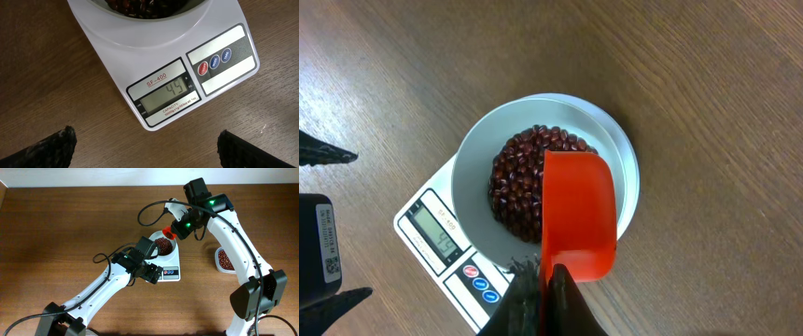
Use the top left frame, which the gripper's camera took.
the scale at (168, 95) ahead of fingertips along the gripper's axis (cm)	7
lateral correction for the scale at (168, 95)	right
